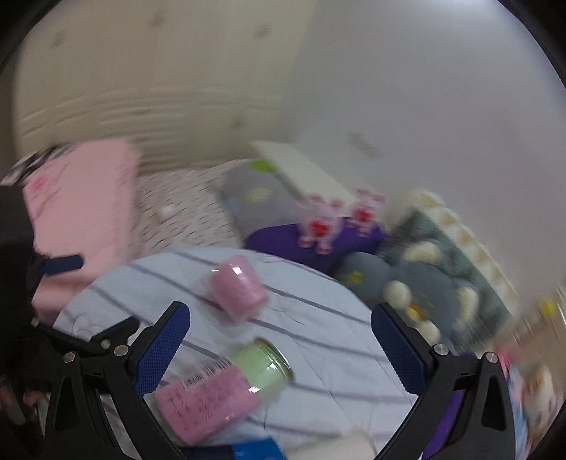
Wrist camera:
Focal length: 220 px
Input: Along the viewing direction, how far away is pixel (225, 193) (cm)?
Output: About 113cm.
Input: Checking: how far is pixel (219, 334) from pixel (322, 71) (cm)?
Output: About 170cm.
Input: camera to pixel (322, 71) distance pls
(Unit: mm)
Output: About 1205mm.
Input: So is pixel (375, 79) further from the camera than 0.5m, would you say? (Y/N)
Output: Y.
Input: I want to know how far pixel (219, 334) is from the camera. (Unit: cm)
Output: About 25cm.
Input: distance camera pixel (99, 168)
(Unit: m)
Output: About 0.70m.
